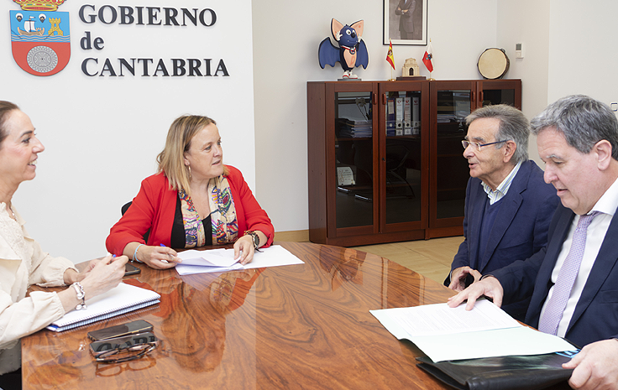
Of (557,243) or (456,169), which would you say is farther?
(456,169)

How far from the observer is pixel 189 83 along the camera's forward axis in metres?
4.24

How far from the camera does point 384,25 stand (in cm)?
603

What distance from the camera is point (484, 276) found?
1929 mm

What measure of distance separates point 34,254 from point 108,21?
2352mm

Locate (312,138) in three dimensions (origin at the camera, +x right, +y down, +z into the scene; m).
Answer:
(0.04, -0.54, 5.86)

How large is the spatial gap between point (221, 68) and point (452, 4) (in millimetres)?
3077

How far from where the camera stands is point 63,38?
3940 millimetres

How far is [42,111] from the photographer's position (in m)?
3.97

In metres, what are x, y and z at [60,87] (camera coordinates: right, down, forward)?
(-1.62, -0.70, 3.99)

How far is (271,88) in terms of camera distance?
576cm

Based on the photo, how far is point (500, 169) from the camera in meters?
2.44

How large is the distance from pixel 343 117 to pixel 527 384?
4.61 m

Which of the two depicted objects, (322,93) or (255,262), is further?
(322,93)

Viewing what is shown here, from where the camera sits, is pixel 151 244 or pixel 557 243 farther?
pixel 151 244

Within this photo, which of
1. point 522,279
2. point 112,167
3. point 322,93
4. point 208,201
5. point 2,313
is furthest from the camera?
point 322,93

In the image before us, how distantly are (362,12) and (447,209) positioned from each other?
215 centimetres

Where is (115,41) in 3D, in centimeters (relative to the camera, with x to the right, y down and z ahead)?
(-129, -102, 406)

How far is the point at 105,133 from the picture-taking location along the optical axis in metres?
4.10

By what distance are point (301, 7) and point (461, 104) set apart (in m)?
1.85

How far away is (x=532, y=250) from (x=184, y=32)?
2.86m

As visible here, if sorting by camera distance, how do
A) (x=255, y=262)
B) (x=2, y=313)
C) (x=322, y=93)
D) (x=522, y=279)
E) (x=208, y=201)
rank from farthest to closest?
(x=322, y=93) → (x=208, y=201) → (x=255, y=262) → (x=522, y=279) → (x=2, y=313)

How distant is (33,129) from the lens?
2014 mm
